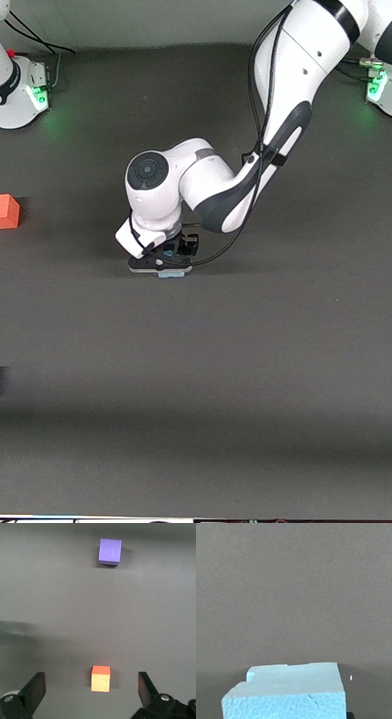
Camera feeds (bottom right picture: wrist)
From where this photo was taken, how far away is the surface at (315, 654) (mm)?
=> About 185 mm.
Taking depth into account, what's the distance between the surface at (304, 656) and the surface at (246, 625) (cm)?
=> About 4.7 cm.
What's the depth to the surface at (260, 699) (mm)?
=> About 124 mm.
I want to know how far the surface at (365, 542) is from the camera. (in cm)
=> About 18.0 cm.
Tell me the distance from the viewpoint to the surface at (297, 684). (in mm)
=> About 140 mm.
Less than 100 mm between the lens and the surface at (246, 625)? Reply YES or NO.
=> NO.
